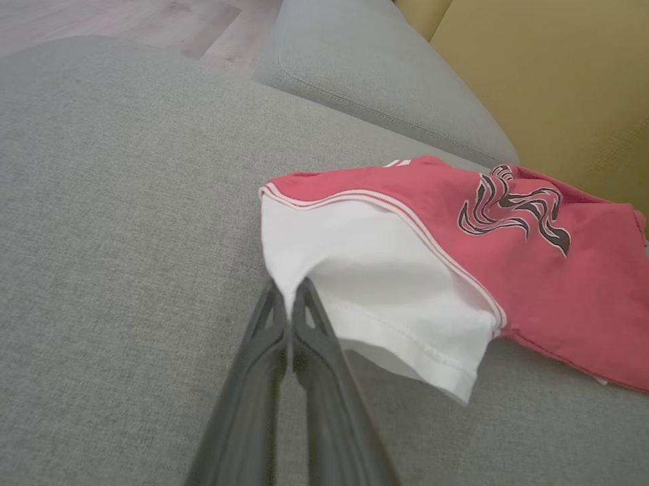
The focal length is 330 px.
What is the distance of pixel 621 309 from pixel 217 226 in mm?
332

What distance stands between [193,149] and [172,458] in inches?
7.98

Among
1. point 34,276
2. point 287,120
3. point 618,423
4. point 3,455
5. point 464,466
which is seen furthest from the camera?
point 287,120

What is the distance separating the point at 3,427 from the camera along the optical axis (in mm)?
105

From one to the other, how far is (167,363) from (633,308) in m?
0.369

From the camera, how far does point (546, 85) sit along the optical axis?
2.575 feet

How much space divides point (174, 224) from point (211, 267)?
0.122 ft

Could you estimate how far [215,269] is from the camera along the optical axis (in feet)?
0.592

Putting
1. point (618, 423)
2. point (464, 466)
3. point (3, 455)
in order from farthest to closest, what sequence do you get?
point (618, 423) → point (464, 466) → point (3, 455)

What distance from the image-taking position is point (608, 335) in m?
0.261

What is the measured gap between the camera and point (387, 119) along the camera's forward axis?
611 mm

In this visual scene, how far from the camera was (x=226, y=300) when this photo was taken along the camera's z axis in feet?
0.561

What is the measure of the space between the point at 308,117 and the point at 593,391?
1.097 feet

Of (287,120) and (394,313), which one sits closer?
(394,313)

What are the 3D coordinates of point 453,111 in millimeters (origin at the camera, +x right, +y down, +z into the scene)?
(250, -259, 683)

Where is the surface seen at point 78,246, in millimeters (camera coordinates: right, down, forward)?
(-128, 2, 158)

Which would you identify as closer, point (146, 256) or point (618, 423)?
point (146, 256)

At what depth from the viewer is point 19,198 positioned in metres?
0.162

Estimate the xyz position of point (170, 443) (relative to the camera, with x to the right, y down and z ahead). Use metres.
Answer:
(-0.063, 0.083, 0.125)

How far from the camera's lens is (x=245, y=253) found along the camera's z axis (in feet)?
0.639

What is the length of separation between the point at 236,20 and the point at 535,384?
2168 millimetres

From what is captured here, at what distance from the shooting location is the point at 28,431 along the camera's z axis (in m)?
0.108

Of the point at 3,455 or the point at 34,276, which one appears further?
the point at 34,276
